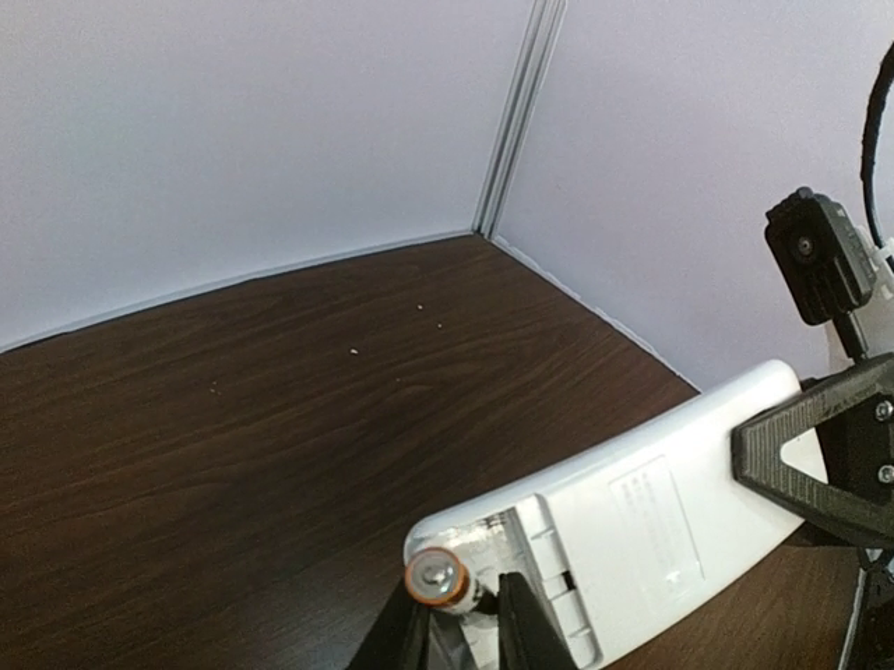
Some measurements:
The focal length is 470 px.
Right now, the battery at column 437, row 574 is 2.5cm from the gripper tips.
